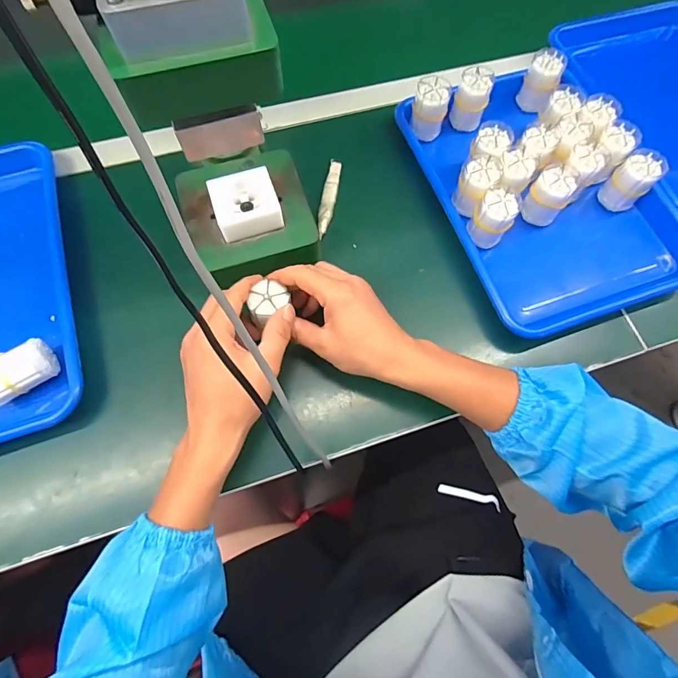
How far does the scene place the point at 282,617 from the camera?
46.0 centimetres

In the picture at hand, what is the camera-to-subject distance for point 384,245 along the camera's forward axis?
1.492 feet

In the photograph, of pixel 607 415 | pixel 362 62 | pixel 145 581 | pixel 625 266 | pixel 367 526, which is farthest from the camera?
pixel 362 62

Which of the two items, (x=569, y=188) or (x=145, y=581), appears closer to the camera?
(x=145, y=581)

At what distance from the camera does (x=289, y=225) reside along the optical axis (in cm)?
41.2

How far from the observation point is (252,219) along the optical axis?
0.394 metres

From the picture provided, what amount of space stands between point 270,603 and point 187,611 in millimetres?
188

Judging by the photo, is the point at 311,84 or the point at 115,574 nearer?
the point at 115,574

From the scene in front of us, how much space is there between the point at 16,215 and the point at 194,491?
381 millimetres

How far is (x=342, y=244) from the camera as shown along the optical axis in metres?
0.455

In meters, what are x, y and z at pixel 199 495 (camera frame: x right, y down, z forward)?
(-0.105, 0.117, 0.324)

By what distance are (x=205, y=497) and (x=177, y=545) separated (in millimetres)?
36

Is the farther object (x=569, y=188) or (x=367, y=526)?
(x=367, y=526)

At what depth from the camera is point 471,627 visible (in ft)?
1.321

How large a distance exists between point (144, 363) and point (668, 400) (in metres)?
1.359

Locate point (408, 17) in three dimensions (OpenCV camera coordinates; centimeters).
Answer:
(26.4, -121.8, 147.9)

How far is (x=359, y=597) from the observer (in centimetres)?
47.6

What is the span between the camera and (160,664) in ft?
0.991

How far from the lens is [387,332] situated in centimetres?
35.7

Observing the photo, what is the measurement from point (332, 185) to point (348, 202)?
2.8 centimetres

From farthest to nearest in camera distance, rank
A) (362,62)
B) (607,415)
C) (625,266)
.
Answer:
1. (362,62)
2. (625,266)
3. (607,415)

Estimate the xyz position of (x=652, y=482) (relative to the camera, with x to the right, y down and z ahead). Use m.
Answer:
(0.229, 0.104, 0.305)

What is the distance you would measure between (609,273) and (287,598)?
0.504 meters
